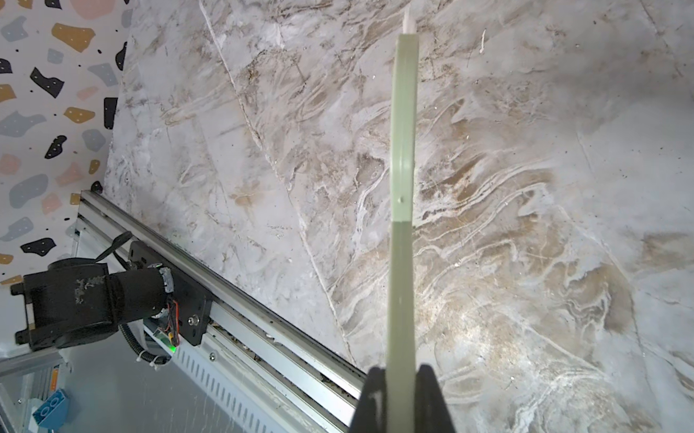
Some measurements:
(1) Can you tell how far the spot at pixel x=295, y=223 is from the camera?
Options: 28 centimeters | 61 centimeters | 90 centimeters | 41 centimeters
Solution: 41 centimeters
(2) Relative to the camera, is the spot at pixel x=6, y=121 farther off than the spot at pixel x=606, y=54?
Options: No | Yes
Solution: Yes
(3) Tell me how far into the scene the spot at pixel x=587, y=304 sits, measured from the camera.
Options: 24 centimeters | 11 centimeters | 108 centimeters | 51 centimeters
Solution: 24 centimeters
